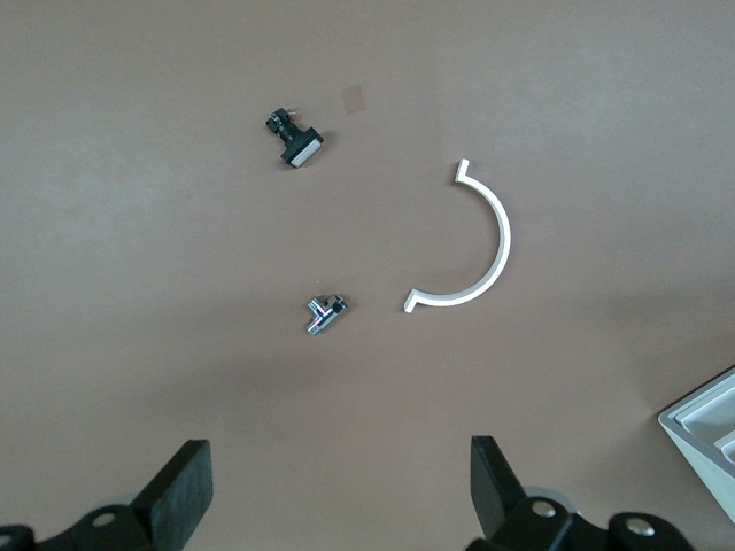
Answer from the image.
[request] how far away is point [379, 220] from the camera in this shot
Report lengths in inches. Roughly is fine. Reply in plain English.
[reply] Point [379, 220] appears at a camera distance of 22in.
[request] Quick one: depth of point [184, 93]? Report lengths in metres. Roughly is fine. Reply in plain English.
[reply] The range from the camera to point [184, 93] is 0.53m.
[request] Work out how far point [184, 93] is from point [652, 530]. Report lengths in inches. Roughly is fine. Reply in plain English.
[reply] From point [184, 93] to point [652, 530] it is 23in.
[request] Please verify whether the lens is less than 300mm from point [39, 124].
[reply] No
